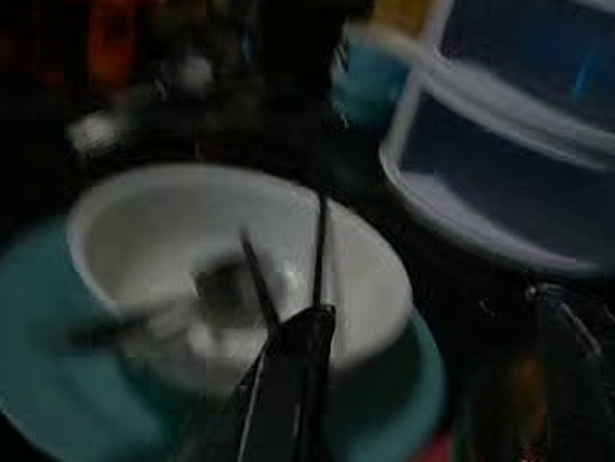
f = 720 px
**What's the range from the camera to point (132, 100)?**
Roughly 59.9 cm from the viewpoint.

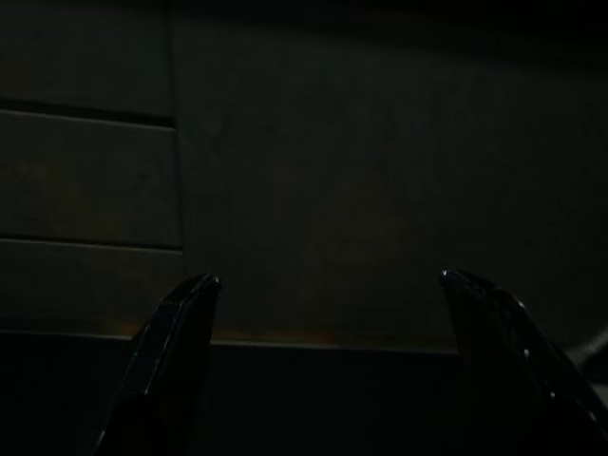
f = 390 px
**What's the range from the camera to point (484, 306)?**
Roughly 8.5 cm from the viewpoint.

